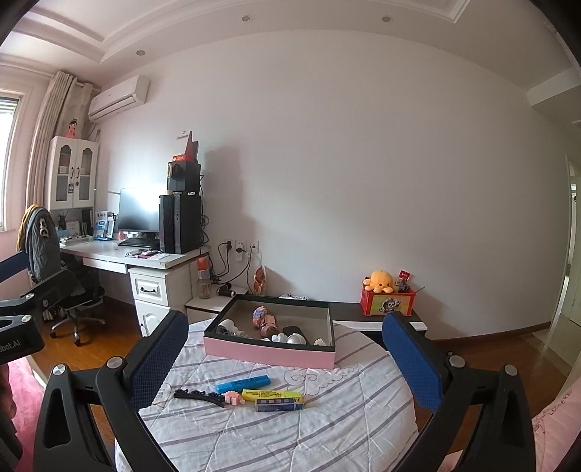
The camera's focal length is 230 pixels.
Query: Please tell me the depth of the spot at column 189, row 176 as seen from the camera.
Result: Approximately 4.4 ft.
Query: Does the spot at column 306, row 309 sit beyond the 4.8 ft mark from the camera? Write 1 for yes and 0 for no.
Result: 0
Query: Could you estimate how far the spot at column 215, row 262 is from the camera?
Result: Its depth is about 5.2 ft.
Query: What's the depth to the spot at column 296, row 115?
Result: Somewhere near 4.8 ft.
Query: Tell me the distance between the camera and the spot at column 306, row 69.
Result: Depth: 4.6 ft.
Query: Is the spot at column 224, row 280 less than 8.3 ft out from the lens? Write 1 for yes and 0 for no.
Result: 1
